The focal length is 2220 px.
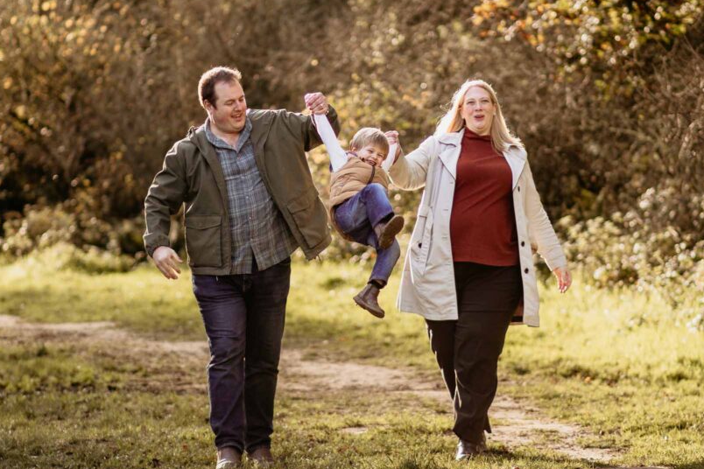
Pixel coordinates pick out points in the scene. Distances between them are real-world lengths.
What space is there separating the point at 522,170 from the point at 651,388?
15.9 feet

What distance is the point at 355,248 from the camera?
33.2 meters

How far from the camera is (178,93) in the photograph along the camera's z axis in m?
41.0

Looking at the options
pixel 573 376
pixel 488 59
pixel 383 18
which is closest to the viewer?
pixel 573 376

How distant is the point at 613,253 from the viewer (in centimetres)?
2571

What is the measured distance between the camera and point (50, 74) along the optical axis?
4081 cm

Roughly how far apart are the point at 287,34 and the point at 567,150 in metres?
13.6

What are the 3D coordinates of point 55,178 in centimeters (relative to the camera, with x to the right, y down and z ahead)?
(-552, -105, 4136)

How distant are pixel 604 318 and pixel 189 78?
65.5 ft

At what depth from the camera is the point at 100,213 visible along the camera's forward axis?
4210cm

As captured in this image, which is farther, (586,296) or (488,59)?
(488,59)

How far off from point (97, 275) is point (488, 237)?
2570 cm

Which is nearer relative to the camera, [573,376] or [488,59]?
[573,376]

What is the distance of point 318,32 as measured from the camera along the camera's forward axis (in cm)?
4133

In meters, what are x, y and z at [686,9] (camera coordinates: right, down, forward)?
(3.37, -2.27, 22.32)

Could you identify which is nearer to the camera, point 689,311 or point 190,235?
point 190,235

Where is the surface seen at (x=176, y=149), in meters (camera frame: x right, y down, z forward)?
(-0.94, -0.45, 11.83)

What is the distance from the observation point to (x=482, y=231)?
12.3 metres

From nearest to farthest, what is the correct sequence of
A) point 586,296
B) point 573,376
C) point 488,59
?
point 573,376, point 586,296, point 488,59

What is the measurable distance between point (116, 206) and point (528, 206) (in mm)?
30120

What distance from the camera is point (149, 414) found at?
1588cm

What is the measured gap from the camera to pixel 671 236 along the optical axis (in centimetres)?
2450

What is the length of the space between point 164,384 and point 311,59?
67.3 feet
